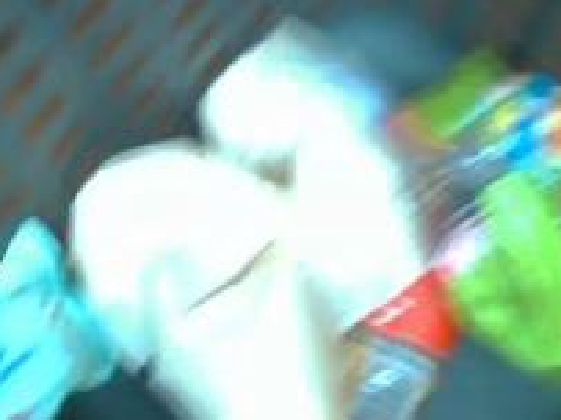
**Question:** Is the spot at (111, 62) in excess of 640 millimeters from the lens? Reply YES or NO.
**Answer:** NO

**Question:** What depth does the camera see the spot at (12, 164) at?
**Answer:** roughly 342 millimeters

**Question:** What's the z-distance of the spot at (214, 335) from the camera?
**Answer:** roughly 349 millimeters

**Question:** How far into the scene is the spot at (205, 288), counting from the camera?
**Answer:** roughly 356 millimeters

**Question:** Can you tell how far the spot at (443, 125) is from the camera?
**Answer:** roughly 347 millimeters

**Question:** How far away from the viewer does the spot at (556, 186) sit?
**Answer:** roughly 342 millimeters

